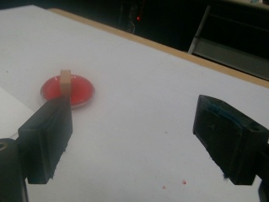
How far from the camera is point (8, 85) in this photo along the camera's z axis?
27.0 centimetres

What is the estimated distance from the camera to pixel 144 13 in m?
1.981

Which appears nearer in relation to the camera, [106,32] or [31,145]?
[31,145]

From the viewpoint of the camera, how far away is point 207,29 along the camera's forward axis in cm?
158.6

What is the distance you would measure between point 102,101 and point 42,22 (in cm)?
37.4

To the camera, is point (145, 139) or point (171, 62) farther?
point (171, 62)

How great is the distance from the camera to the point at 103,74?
34.6cm

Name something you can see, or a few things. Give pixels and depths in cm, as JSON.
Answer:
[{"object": "dish", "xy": [82, 90], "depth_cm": 27.5}]

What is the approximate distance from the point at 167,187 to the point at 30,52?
35.3 cm

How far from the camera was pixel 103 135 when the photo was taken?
0.764ft

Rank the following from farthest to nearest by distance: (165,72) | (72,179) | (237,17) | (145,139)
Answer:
(237,17) > (165,72) > (145,139) > (72,179)

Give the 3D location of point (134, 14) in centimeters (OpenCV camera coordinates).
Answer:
(-0.4, -93.8, 200.0)

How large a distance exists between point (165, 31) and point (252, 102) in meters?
1.661

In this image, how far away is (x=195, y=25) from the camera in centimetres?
163.1

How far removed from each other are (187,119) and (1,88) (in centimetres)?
29.1

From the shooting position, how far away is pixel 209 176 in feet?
0.720

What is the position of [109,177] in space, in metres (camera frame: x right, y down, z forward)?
(-0.027, 0.081, 0.191)

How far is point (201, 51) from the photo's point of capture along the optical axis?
5.609 ft
